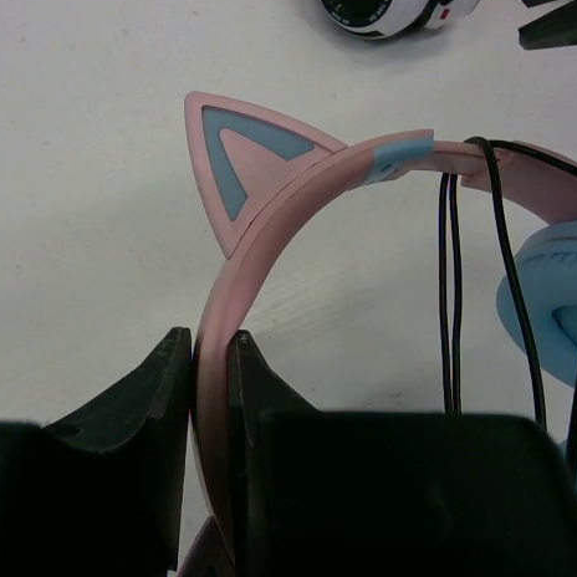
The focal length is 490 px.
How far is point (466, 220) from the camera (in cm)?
35.3
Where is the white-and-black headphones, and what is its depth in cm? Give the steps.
Position in the image: (372, 9)
Edges: (326, 9), (473, 9)
Span in pixels = 473 - 326 = 147 px
Physical span ≈ 11.4 cm
Distance = focal length × physical span / span in pixels = 490 × 11.4 / 147 = 38.0 cm
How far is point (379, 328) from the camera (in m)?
0.315
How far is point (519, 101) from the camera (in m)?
0.402
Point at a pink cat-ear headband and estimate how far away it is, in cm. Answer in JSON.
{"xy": [267, 170], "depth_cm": 14.6}
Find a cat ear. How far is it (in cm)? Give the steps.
Position in the image: (248, 149)
Edges: (187, 96), (277, 192)
Span in pixels = √((277 - 187)² + (192 - 96)²) = 132 px
Physical span ≈ 4.0 cm
Distance = focal length × physical span / span in pixels = 490 × 4.0 / 132 = 14.8 cm
